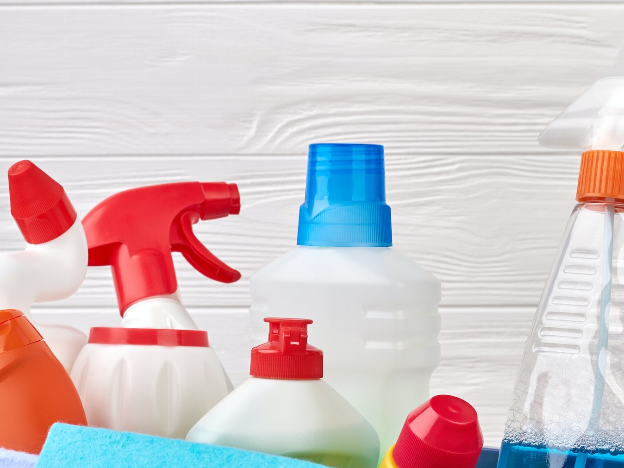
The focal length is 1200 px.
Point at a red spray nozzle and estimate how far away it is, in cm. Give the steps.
Position in the image: (157, 234)
Edge pixels: (90, 264), (238, 201)
Size in the image = √((238 - 90)² + (264 - 201)²) = 161 px
Real size ≈ 10.0 cm
Depth = focal length · real size / size in the image = 1200 · 10.0 / 161 = 74.5 cm
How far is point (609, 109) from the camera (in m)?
0.68
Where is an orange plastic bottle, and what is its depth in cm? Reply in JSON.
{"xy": [0, 382], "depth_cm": 62.3}
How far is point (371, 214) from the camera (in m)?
0.74
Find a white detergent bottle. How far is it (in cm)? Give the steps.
Position in the image: (356, 288)
Edge pixels: (317, 144), (395, 438)
Size in the image = √((395 - 317)² + (438 - 144)²) = 304 px
Real size ≈ 18.7 cm
Depth = focal length · real size / size in the image = 1200 · 18.7 / 304 = 73.8 cm
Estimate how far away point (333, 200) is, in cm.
74.1
